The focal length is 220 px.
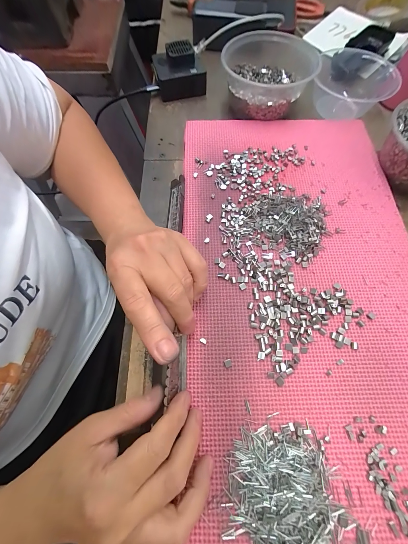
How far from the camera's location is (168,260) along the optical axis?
0.177 meters

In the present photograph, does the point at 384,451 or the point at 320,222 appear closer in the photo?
the point at 384,451

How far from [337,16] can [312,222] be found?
1.693ft

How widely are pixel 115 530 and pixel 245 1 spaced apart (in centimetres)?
72.1

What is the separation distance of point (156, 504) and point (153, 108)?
1.578ft

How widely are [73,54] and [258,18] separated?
40.6cm

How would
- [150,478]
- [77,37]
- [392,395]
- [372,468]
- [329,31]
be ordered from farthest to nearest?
[77,37]
[329,31]
[392,395]
[372,468]
[150,478]

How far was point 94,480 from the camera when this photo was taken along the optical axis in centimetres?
13.6

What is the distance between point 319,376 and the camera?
20.8 cm

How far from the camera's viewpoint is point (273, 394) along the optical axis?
201 millimetres

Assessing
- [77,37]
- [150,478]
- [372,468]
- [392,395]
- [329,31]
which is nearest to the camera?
[150,478]

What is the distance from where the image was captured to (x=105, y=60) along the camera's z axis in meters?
0.476

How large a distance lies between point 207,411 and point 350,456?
0.125 m

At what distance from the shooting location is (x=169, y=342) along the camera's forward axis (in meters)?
0.137

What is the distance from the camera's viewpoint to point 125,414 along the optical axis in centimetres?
17.3

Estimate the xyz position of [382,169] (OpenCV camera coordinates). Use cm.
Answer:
(24.0, -13.8, 29.4)

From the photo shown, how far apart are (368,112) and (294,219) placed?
274 millimetres

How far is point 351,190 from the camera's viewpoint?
0.286 metres

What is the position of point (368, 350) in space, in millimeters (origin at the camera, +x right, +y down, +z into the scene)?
(163, 77, 216)

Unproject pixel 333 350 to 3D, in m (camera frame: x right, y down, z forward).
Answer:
(0.127, 0.078, 0.215)

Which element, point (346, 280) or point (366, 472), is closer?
point (366, 472)

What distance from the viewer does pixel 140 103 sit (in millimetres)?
872

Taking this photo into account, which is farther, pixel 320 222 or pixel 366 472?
pixel 320 222
